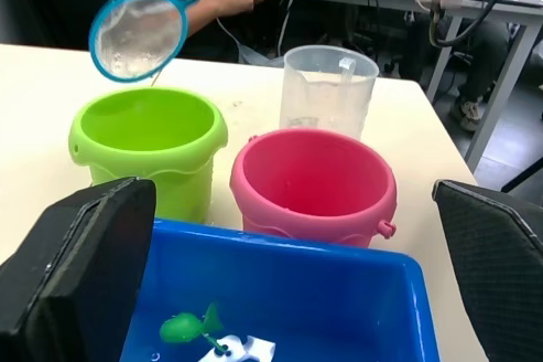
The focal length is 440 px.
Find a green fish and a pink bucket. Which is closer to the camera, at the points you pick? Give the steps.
Green fish: pixel (185, 328), depth: about 24.6 cm
Pink bucket: pixel (307, 184), depth: about 34.8 cm
Comparison: 24.6 < 34.8
Answer: green fish
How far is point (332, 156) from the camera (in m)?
0.337
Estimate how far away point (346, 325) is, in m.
0.258
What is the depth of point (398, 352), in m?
0.219
